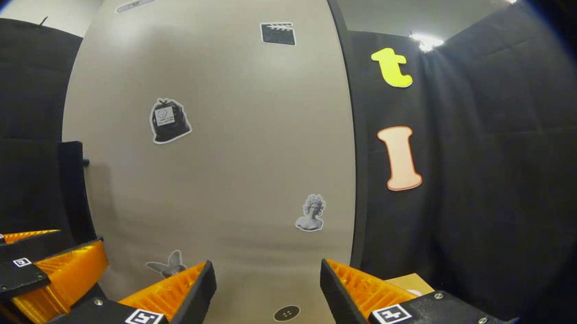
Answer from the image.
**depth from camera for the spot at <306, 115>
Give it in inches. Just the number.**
10.4

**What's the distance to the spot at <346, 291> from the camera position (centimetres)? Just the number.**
9.9

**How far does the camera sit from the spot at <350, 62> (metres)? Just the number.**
0.277

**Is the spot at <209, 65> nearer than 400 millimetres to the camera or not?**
yes

